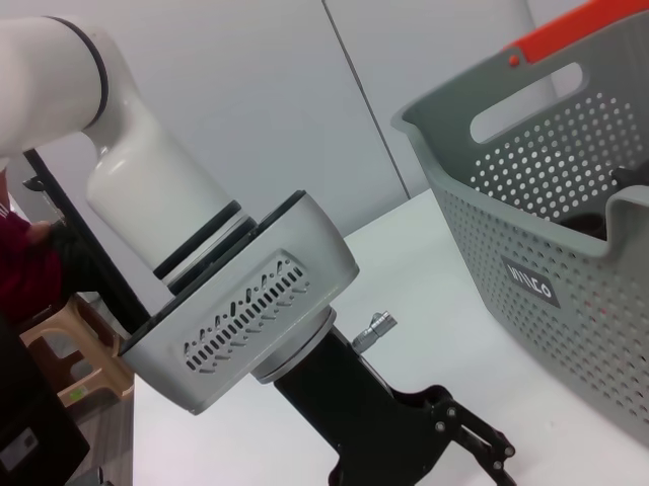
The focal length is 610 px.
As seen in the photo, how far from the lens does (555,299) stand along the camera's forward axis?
1.145 ft

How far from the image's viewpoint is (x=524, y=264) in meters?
0.36

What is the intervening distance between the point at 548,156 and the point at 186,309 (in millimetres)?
375

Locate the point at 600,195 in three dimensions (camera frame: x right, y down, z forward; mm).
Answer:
(245, -46, 563)

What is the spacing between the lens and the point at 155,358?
0.29 meters

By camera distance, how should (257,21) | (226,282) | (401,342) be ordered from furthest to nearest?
(257,21) > (401,342) > (226,282)

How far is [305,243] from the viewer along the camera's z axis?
295mm

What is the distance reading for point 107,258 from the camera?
0.81m

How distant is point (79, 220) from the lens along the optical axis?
789 millimetres

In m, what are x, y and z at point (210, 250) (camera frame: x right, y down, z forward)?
(-0.060, 0.002, 0.306)

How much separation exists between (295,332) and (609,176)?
0.39 meters

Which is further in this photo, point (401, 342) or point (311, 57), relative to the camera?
point (311, 57)

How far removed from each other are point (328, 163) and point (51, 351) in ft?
6.31

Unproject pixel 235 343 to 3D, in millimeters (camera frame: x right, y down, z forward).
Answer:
(-46, 47, 298)

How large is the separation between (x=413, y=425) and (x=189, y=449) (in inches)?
12.07

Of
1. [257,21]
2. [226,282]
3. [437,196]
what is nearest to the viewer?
[226,282]

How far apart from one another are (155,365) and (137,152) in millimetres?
106

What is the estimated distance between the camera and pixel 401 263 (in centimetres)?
68.4

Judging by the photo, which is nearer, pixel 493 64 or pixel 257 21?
pixel 493 64

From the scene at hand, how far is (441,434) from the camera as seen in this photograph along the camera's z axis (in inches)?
13.20

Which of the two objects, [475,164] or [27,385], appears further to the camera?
[27,385]

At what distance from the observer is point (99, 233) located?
78.7cm

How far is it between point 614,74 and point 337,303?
0.35 m
